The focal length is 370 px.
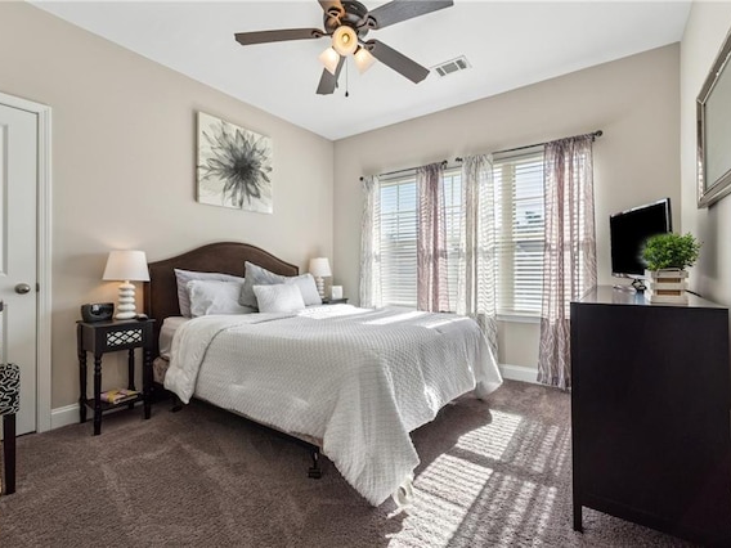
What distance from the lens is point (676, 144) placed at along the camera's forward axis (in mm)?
2956

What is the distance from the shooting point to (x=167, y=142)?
3397mm

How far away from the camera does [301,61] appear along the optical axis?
3.29 metres

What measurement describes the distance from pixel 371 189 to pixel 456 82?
5.23ft

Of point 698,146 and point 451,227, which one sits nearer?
point 698,146

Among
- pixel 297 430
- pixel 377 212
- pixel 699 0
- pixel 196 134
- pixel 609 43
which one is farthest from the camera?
pixel 377 212

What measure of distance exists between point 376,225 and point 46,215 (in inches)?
125

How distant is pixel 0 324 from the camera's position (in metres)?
2.47

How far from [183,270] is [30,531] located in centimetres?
213

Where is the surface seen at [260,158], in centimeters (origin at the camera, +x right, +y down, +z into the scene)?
(-116, -128, 418)

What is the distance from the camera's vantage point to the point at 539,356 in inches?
137

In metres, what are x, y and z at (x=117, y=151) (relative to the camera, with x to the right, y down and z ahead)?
(-1.99, -0.99, 3.06)

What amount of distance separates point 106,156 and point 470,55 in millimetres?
3108

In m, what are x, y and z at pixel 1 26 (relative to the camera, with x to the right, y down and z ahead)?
(-2.38, -1.63, 2.51)

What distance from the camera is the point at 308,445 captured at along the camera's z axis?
205 centimetres

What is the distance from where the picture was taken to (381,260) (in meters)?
4.76

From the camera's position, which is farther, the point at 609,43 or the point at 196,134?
the point at 196,134

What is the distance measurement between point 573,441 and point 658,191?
8.39 ft

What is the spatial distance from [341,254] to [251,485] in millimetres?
3526

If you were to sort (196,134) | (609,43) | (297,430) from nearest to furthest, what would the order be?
1. (297,430)
2. (609,43)
3. (196,134)

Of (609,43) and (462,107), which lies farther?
(462,107)

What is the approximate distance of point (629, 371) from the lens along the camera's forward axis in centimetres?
147

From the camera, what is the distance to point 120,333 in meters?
2.72
